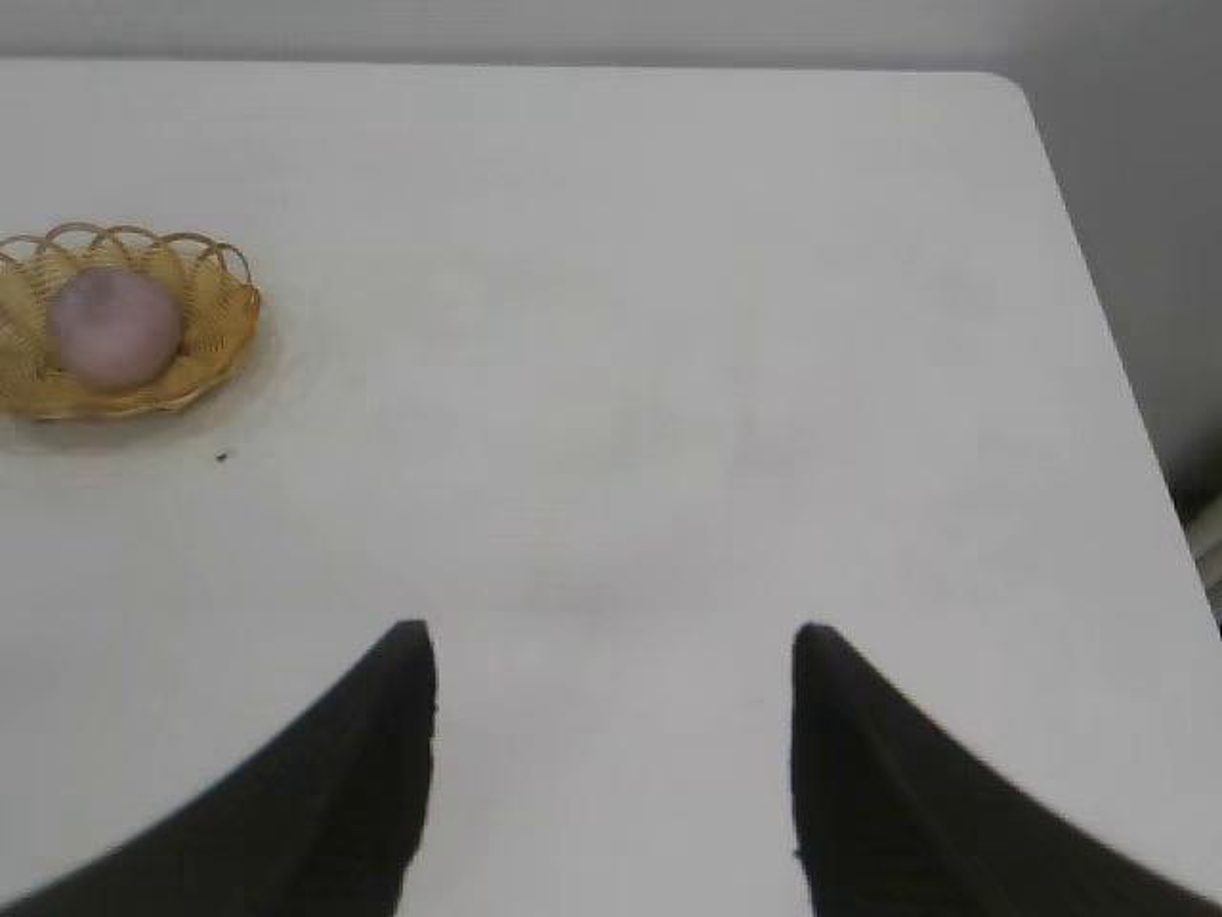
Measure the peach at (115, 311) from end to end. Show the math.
Actual span ≈ 6.3 cm
Edge pixels: (115, 268), (115, 388)
Span in pixels = 388 − 268 = 120 px
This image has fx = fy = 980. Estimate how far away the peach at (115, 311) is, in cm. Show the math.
Depth = focal length × actual span ÷ span in pixels = 980 × 6.3 ÷ 120 = 51.5 cm
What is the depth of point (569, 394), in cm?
52.2
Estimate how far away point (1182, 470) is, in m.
1.03
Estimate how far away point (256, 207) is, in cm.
60.2
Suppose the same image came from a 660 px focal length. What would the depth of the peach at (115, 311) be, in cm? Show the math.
Depth = focal length × actual span ÷ span in pixels = 660 × 6.3 ÷ 120 = 34.6 cm
